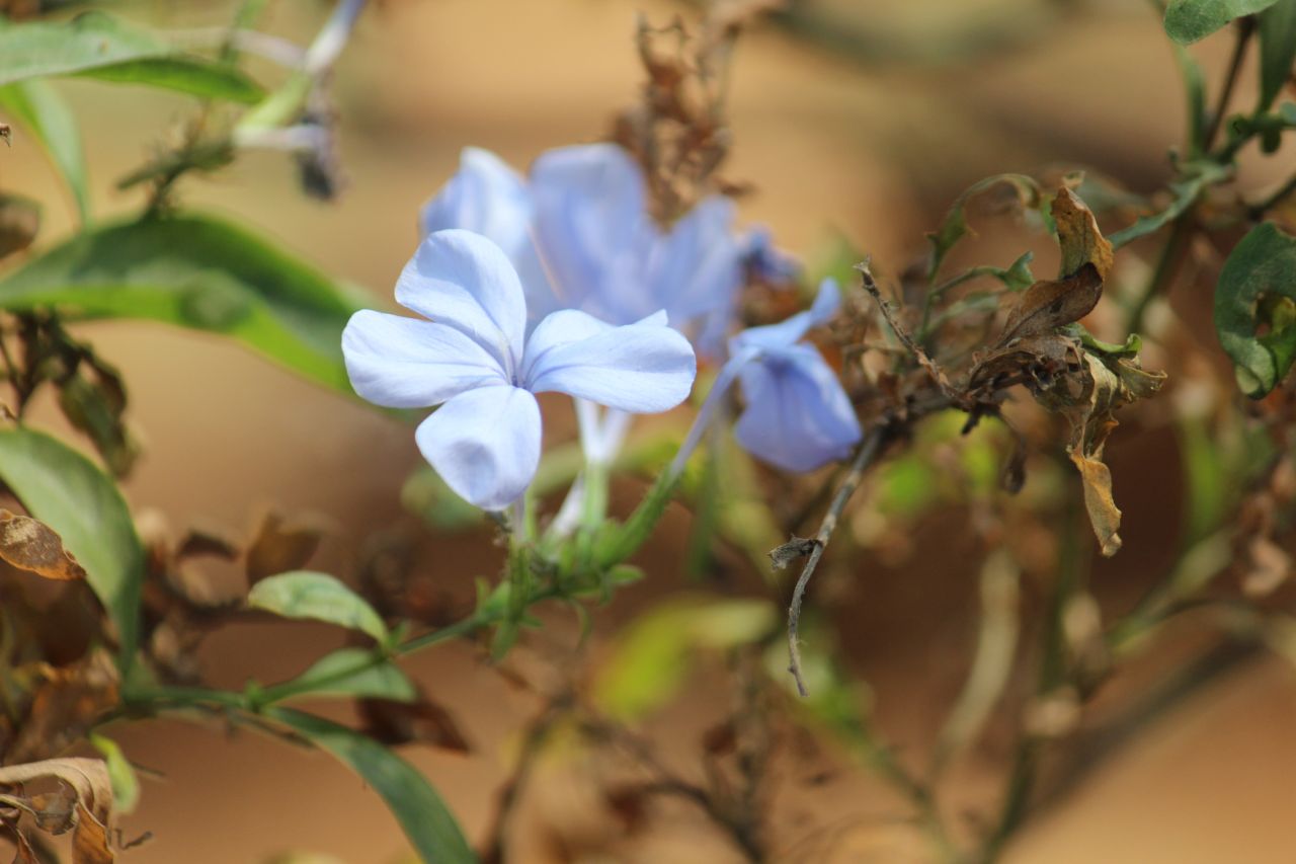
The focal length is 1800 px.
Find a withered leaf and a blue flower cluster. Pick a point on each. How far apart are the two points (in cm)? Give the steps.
Withered leaf: at (1097, 433), depth: about 13.6 cm
Blue flower cluster: at (583, 323), depth: about 14.3 cm
Gap across the image: about 4.0 cm
Depth gap = 14.3 - 13.6 = 0.7 cm
Distance = sqrt(gap across the image^2 + depth gap^2) = sqrt(4.0^2 + 0.7^2) = 4.1 cm
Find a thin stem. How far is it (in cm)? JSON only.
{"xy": [822, 545], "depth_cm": 13.8}
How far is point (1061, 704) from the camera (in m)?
0.210
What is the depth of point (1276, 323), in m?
0.144
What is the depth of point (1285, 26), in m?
0.157
